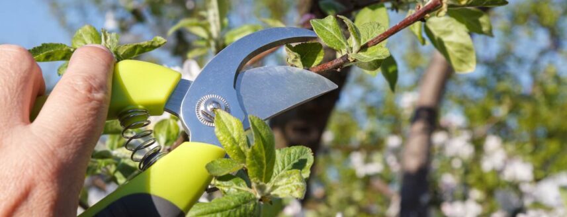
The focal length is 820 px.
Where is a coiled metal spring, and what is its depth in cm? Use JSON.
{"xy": [139, 137], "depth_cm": 43.2}
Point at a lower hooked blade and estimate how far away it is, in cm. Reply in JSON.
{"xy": [278, 89], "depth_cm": 42.3}
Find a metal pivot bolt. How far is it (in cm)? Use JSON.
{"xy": [210, 108], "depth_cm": 41.5}
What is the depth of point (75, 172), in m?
0.35
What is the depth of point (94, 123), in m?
0.36
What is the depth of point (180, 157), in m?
0.39
